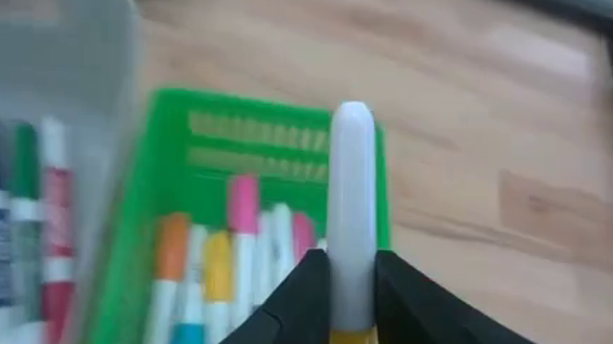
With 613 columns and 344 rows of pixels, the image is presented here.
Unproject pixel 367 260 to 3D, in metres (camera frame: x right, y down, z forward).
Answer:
(0.013, 0.020, 0.101)

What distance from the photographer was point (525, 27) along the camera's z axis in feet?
1.285

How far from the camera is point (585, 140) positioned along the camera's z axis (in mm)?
343

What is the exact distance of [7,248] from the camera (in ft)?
0.695

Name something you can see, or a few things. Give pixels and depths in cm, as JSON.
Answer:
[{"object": "green tray", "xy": [242, 142], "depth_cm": 23.1}, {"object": "marker", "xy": [352, 192], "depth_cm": 10.6}]

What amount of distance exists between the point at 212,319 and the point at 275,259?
4.3 cm

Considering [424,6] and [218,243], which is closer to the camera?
[218,243]

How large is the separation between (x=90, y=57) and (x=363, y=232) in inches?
7.53

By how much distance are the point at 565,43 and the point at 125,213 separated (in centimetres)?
38.1

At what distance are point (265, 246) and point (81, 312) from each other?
0.089 m

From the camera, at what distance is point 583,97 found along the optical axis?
0.365 metres

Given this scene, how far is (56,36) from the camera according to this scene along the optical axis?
0.758 ft

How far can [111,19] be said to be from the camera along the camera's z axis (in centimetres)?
21.9

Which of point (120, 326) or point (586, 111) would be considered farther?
point (586, 111)

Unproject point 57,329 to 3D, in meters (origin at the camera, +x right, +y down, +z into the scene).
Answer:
(-0.110, 0.069, 0.200)

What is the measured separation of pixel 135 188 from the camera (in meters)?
0.193

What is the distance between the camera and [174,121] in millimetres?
224

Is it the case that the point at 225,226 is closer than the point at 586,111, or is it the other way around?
the point at 225,226
